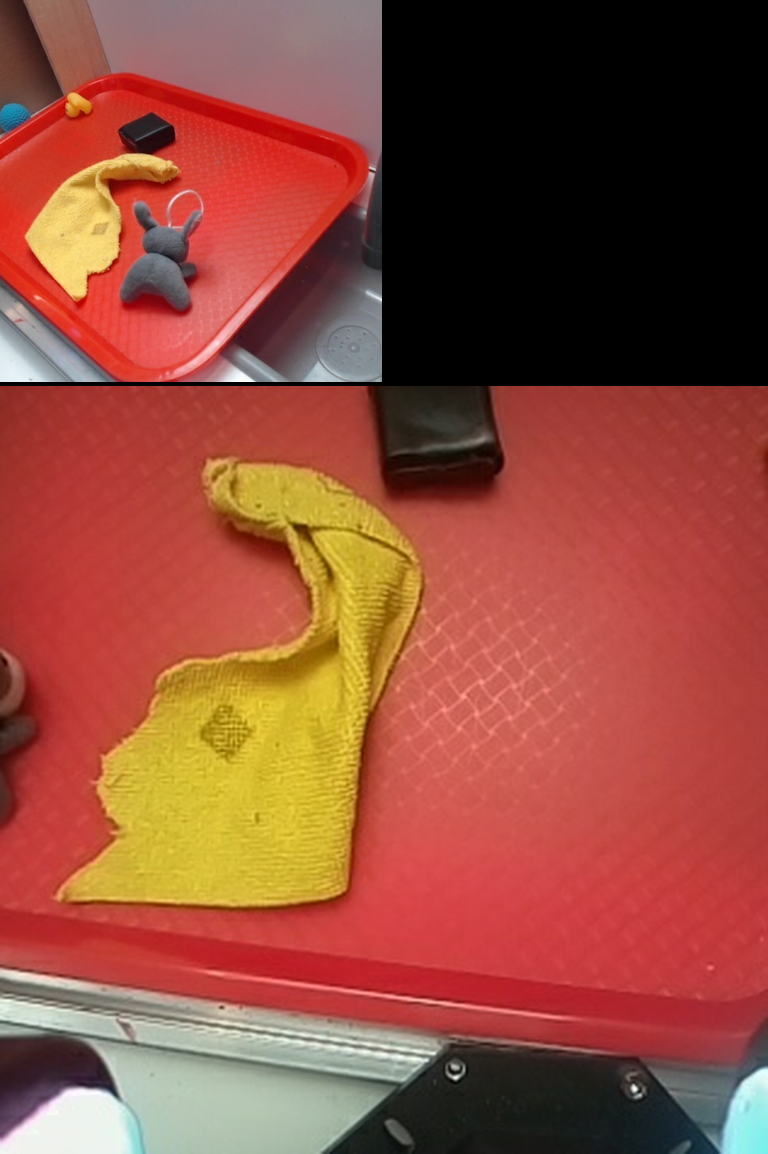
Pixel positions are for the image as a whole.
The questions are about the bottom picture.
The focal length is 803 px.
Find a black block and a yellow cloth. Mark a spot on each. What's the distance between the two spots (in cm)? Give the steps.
Black block: at (432, 413), depth: about 27.7 cm
Yellow cloth: at (263, 726), depth: about 27.0 cm
Gap in the image plane: about 12.4 cm
Depth gap = 27.7 - 27.0 = 0.7 cm
Straight-line distance = sqrt(gap in the image plane^2 + depth gap^2) = sqrt(12.4^2 + 0.7^2) = 12.4 cm
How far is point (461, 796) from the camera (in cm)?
27.6
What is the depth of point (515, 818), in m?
0.275
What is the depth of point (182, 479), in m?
0.291
